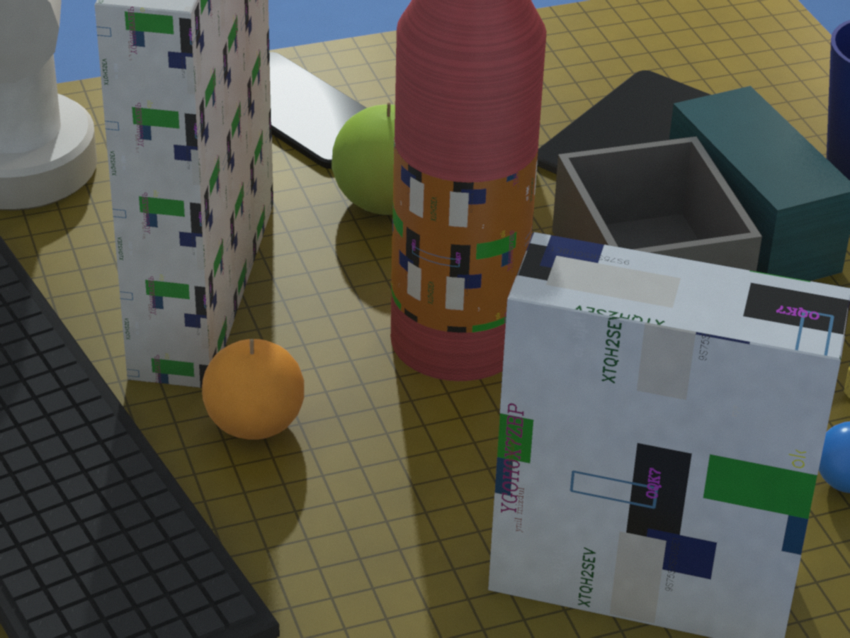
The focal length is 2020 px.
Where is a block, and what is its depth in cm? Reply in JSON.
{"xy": [773, 181], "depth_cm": 135.3}
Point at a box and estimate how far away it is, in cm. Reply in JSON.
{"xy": [185, 171], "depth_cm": 117.5}
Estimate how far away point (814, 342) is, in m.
0.994
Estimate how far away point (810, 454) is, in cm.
102.6
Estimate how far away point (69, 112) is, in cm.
145.9
